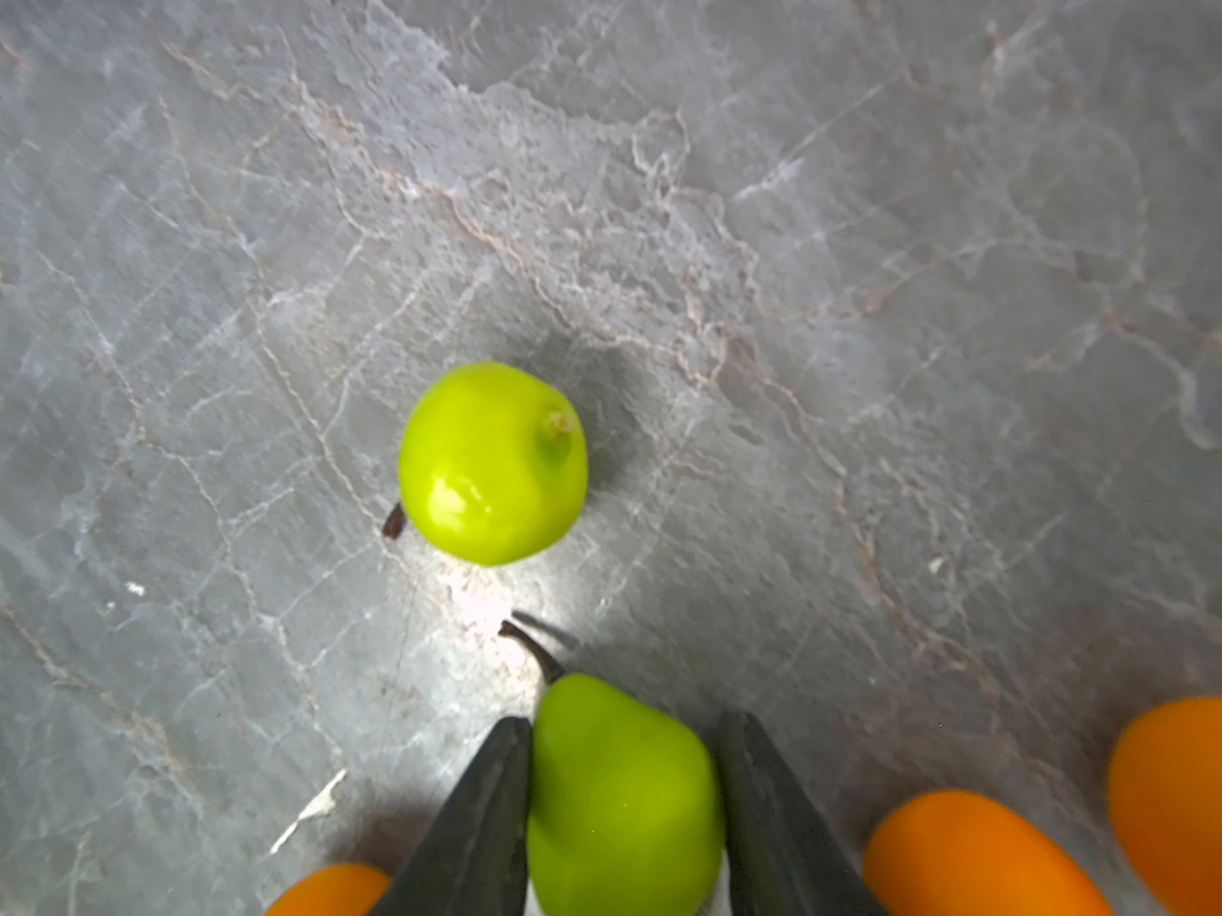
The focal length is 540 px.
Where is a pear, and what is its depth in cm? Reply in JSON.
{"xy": [619, 796], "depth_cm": 7.6}
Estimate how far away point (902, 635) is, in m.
0.093
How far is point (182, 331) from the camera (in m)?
0.115
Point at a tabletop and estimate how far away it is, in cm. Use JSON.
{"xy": [951, 291], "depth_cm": 9.0}
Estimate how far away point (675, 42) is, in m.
0.097
